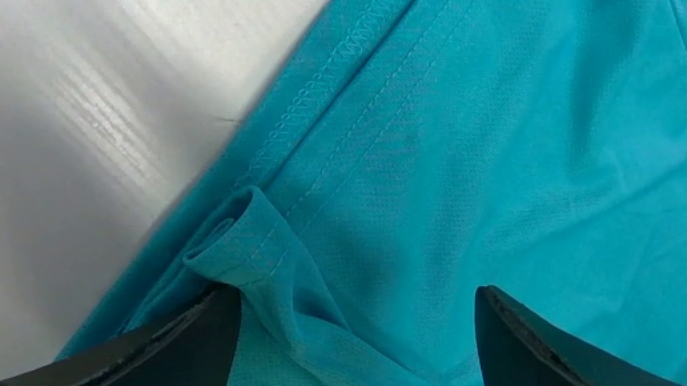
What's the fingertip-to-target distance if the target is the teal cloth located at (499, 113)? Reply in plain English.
The Euclidean distance from the gripper fingertips to the teal cloth located at (499, 113) is 3.5 inches.

